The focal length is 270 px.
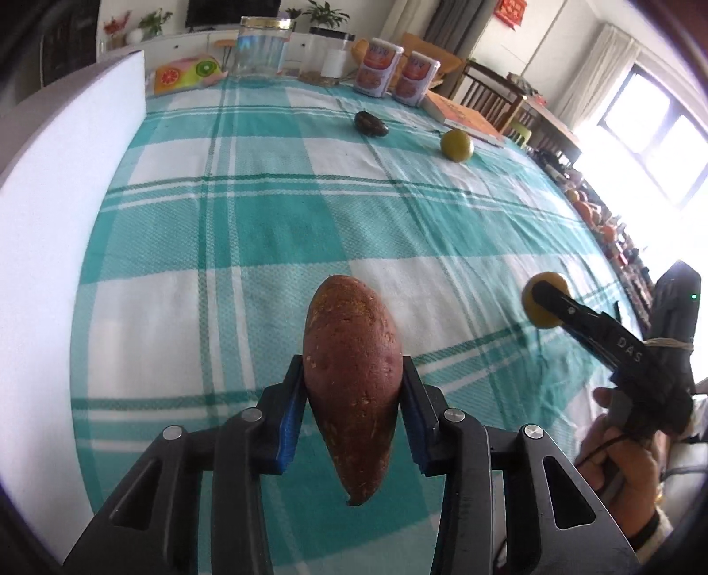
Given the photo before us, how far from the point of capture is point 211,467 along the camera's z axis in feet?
0.20

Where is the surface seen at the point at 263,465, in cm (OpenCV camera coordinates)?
(-2.4, 4.8, 6.2)

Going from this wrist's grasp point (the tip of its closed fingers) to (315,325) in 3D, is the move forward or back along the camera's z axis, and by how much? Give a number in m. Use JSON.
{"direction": "back", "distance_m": 0.027}

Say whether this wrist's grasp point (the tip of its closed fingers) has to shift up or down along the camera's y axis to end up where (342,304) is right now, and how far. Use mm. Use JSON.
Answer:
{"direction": "up", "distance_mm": 31}

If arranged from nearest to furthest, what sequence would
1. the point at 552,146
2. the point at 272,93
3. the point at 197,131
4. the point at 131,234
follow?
the point at 131,234, the point at 197,131, the point at 272,93, the point at 552,146

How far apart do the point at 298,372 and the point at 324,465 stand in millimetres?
59

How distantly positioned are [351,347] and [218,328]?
8.5 cm

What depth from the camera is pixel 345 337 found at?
3.82 inches

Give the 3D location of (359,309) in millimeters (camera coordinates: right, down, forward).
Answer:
(3, 6, 104)

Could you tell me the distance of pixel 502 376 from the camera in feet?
0.58

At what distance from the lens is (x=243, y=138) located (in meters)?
0.24

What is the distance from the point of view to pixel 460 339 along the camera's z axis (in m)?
0.18

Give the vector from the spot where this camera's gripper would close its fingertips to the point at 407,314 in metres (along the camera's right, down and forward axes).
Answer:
(0.038, -0.021, 0.050)

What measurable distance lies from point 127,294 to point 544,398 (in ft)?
1.06

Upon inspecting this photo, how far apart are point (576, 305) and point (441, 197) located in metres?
0.18

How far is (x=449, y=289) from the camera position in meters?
0.20

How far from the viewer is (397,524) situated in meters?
0.11

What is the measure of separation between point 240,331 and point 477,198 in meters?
0.32

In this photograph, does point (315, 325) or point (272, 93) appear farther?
point (272, 93)

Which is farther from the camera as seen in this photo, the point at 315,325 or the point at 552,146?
the point at 552,146

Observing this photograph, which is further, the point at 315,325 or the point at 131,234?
the point at 131,234

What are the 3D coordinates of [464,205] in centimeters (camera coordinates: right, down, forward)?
(13.3, -10.2, 28.7)

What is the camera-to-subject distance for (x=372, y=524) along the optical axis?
105 mm

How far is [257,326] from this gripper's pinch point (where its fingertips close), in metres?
0.06

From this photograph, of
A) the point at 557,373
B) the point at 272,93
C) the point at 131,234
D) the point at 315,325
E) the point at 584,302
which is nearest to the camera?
the point at 315,325

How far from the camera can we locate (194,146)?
21.2 centimetres

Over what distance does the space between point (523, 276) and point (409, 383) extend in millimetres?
235
